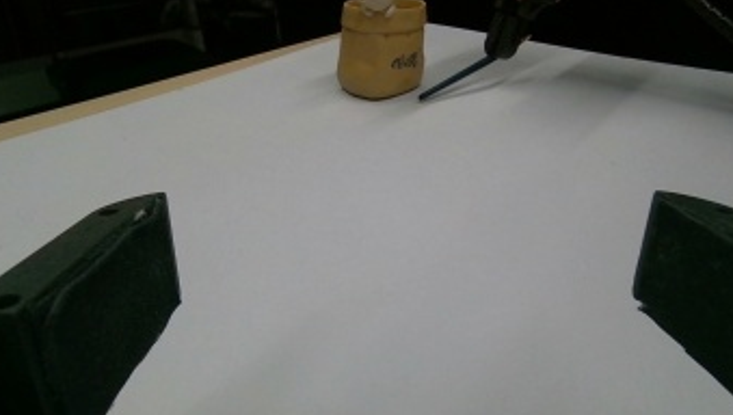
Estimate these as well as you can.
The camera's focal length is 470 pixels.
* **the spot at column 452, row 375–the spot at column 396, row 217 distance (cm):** 11.3
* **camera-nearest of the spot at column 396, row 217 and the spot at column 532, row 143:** spot at column 396, row 217
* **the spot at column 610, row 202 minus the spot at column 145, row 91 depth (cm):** -22.1
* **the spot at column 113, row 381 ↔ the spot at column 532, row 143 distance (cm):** 34.4
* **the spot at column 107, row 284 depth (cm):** 7.1
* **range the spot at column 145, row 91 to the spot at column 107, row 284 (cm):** 50.4
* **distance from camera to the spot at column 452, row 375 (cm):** 18.8
